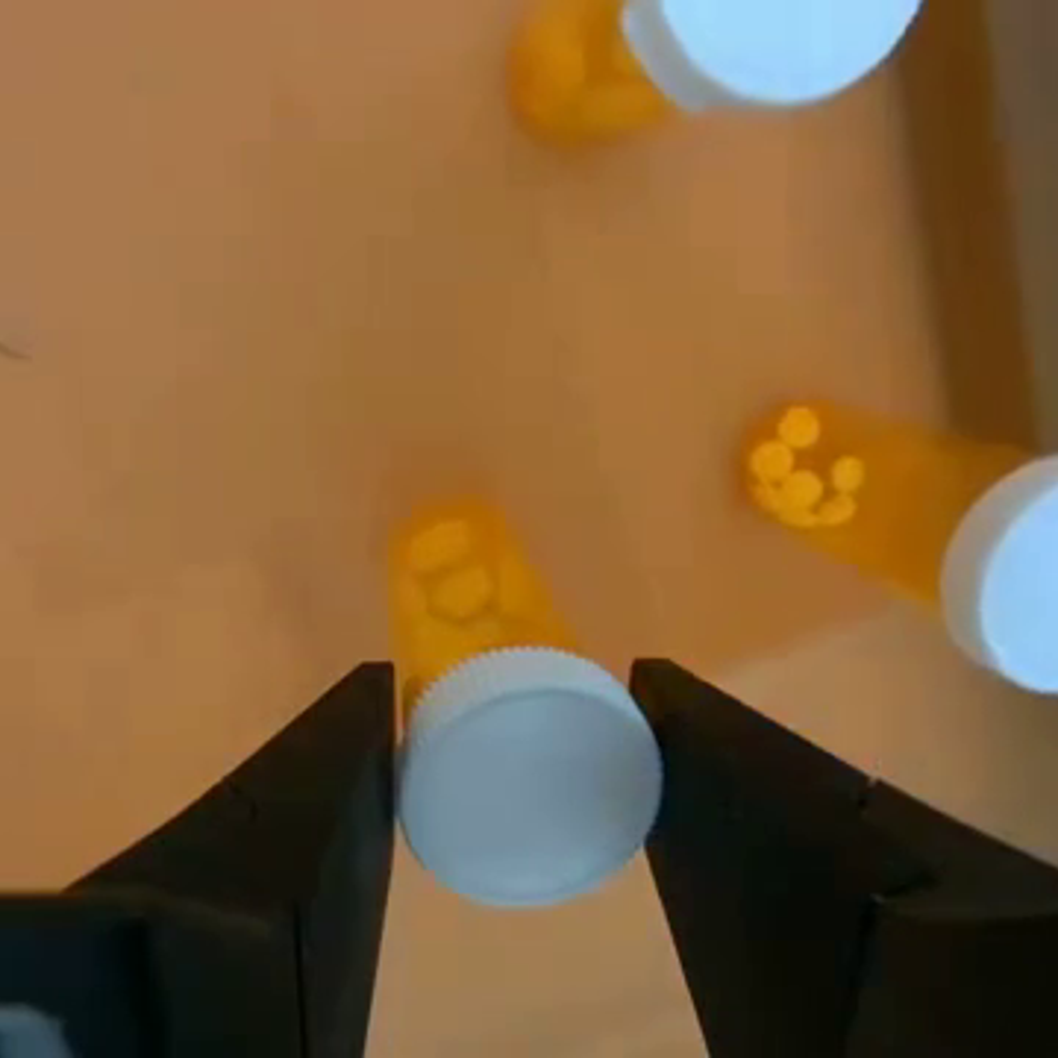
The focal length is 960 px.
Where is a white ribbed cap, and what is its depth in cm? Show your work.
Location: (774, 54)
Endpoints: (636, 54), (889, 54)
Span in the image = 889 − 636 = 253 px
Real span ≈ 2.2 cm
Depth = focal length × real span / span in the image = 960 × 2.2 / 253 = 8.3 cm
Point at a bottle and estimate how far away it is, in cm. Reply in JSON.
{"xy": [1041, 545], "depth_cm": 10.1}
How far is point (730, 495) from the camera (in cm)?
16.0
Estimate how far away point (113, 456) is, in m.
0.145
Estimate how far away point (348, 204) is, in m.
0.139
